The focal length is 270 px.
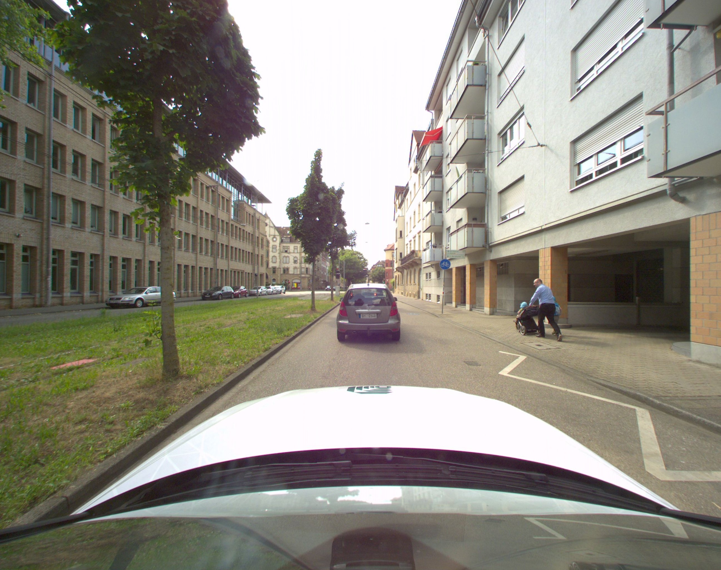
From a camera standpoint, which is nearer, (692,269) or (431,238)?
(692,269)

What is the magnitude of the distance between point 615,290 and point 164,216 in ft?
61.6

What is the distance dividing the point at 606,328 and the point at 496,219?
6.46 m

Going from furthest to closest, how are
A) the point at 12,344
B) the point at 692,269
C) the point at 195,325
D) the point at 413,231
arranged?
1. the point at 413,231
2. the point at 195,325
3. the point at 12,344
4. the point at 692,269

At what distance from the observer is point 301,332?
8783 millimetres

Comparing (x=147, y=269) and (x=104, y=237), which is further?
(x=147, y=269)

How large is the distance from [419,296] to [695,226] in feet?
88.5

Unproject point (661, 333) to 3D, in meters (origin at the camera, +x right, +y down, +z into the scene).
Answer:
(8.67, 1.45, 7.91)

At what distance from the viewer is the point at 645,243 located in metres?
9.37

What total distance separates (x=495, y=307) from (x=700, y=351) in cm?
862

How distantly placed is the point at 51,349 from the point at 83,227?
19216 millimetres

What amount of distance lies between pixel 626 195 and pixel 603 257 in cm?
938

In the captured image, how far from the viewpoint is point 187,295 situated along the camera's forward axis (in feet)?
98.9

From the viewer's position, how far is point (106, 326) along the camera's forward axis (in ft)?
30.8

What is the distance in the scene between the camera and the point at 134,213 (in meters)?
3.71

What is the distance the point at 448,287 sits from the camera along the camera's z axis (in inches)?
849

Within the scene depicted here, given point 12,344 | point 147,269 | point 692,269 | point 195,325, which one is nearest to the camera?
point 692,269

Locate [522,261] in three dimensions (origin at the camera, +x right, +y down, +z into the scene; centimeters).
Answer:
(806, -110, 1386)

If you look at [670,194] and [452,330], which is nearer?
[670,194]

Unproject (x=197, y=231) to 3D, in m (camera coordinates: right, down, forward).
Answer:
(-19.69, -5.98, 31.60)

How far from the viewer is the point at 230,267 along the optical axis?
39315 mm

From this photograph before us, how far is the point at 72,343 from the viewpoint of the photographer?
6374mm

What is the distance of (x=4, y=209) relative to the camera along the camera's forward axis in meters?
15.1
